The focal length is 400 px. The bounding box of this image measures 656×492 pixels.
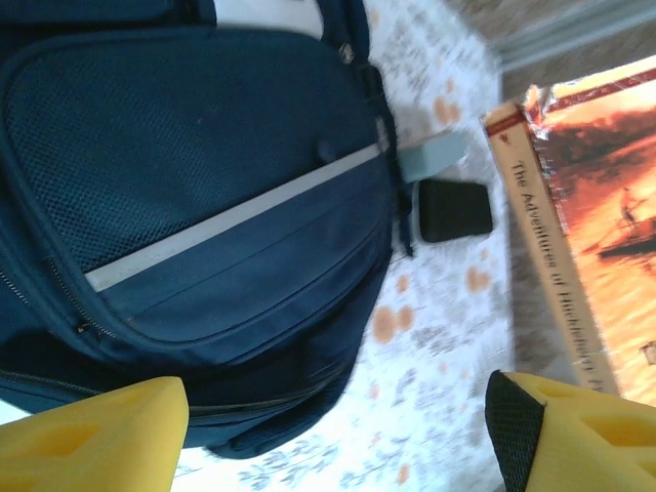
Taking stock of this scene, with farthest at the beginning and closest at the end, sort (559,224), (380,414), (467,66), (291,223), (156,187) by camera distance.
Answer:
(467,66), (380,414), (291,223), (156,187), (559,224)

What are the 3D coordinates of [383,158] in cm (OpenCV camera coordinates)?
(4.4, -7.4, 33.5)

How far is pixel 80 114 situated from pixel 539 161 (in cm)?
18.6

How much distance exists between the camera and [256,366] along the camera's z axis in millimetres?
244

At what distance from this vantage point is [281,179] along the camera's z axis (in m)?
0.248

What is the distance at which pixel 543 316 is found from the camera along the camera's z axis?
2.167 feet

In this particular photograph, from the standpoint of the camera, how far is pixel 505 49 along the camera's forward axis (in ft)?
2.364

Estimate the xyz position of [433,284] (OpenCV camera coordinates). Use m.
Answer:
(0.125, 0.046, 0.491)

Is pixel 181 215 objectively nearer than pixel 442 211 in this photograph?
Yes

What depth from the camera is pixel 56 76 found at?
0.166 meters

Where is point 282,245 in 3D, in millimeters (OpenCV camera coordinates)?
(-29, -1, 239)

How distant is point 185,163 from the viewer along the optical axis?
0.660 ft

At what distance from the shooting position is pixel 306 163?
0.873 feet

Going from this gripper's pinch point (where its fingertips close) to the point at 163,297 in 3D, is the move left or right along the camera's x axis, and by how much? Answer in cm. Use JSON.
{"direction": "left", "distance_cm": 8.1}

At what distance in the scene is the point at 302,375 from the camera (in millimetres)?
248

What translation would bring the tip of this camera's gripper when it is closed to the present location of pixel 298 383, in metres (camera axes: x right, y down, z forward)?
(-0.022, 0.049, 0.149)

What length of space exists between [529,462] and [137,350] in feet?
0.576

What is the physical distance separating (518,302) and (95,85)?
68.9 centimetres

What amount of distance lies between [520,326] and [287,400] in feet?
1.881

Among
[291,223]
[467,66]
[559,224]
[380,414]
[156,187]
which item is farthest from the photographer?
[467,66]

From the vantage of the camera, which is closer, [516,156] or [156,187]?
[516,156]

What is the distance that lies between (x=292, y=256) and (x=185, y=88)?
11.0 cm

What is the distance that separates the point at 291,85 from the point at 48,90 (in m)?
0.143

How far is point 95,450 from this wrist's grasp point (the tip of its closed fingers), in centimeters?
5.0

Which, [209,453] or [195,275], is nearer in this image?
[195,275]

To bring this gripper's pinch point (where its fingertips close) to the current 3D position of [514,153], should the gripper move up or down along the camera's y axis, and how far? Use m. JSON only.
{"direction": "up", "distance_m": 0.070}

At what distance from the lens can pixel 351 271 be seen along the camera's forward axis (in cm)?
29.8
